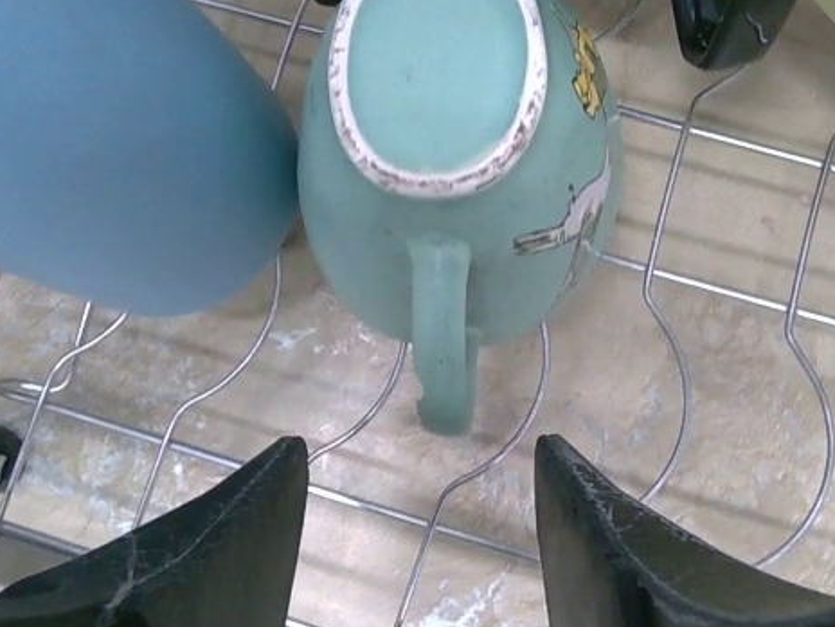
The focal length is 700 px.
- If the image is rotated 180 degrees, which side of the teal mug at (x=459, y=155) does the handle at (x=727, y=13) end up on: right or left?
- left
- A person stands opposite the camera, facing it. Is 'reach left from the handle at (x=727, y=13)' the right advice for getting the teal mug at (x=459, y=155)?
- no
